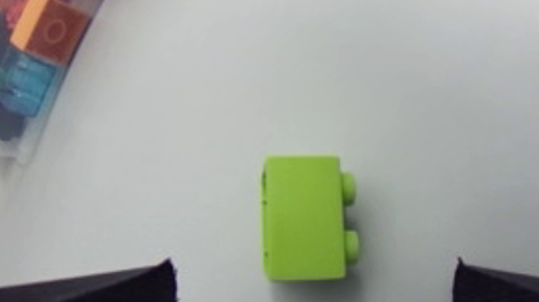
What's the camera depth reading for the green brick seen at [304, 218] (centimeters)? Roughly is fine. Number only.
11
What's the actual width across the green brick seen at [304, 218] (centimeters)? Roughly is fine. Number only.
2
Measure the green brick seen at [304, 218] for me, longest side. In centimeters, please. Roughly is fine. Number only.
3
